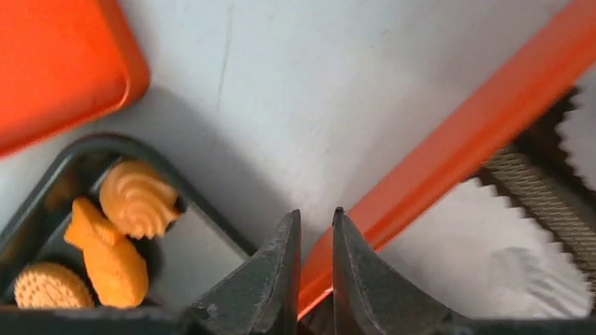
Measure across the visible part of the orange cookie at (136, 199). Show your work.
Actual span ~ 3.8 cm
Edge pixels: (109, 173), (166, 227)
Span in pixels = sqrt((166 - 109)**2 + (227 - 173)**2) = 79 px
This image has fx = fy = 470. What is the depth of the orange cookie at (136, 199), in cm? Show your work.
Distance = focal length * actual span / span in pixels = 470 * 3.8 / 79 = 22.6 cm
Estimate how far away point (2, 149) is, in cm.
24.5
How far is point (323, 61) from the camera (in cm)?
19.0
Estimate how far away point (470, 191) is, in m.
0.197
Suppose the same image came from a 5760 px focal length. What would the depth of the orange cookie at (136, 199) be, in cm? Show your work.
Distance = focal length * actual span / span in pixels = 5760 * 3.8 / 79 = 277.1 cm
